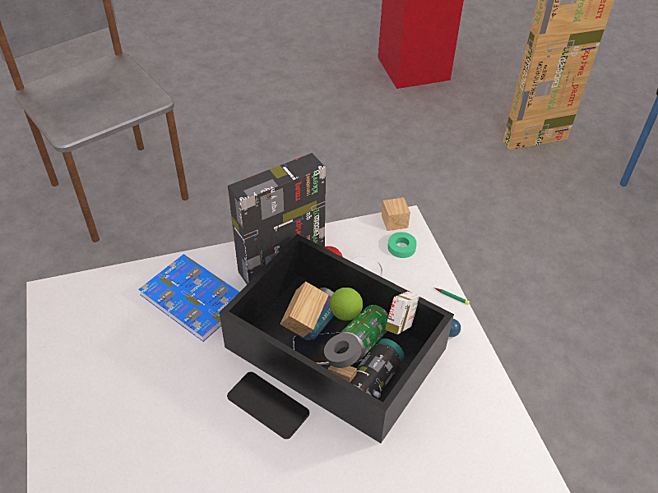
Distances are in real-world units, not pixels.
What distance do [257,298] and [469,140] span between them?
1.86 meters

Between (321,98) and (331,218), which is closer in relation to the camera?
(331,218)

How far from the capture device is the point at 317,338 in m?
1.47

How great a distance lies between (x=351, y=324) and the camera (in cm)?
140.9

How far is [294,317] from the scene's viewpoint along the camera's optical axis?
4.455ft

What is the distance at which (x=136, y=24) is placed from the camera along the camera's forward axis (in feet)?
12.07

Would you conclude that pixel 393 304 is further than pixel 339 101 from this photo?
No

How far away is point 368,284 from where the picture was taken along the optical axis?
147.0 cm

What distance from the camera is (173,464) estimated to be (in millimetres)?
1294

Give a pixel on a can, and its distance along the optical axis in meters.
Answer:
[367, 328], 1.399 meters

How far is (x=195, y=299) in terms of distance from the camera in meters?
1.53

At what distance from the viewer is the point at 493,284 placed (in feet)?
8.28

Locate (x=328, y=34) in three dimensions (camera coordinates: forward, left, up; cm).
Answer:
(363.8, 0.2, 109.0)

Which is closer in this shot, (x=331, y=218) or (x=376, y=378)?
(x=376, y=378)

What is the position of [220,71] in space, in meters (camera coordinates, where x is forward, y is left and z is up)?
(3.402, 0.525, 0.846)

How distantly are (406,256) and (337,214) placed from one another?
1.13 meters

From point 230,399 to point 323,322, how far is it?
0.792 feet

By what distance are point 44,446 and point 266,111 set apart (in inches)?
84.02
